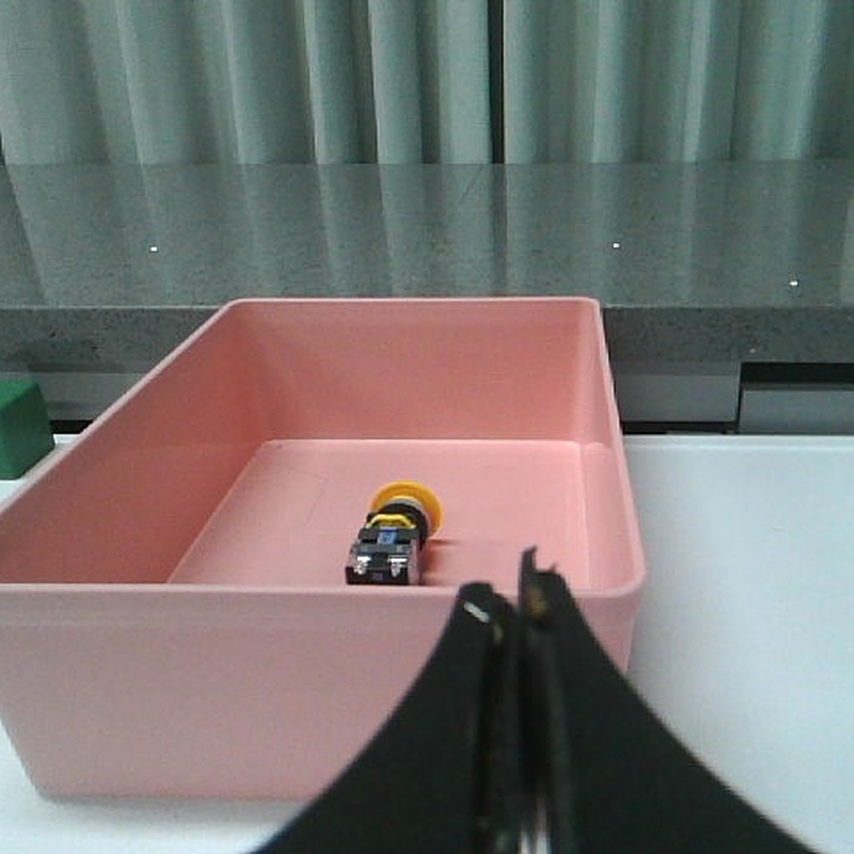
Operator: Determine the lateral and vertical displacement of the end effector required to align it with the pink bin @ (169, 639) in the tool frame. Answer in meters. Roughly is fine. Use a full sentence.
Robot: In gripper coordinates, pointing the fingers straight at the pink bin @ (169, 639) calls for a shift of 0.11 m to the left and 0.10 m down.
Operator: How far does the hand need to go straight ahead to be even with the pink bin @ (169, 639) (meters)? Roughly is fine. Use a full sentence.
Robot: Measured along the approach axis, the fingertips are short of the pink bin by 0.15 m.
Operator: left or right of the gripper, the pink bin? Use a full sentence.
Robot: For alignment with the pink bin, the direction of travel is left.
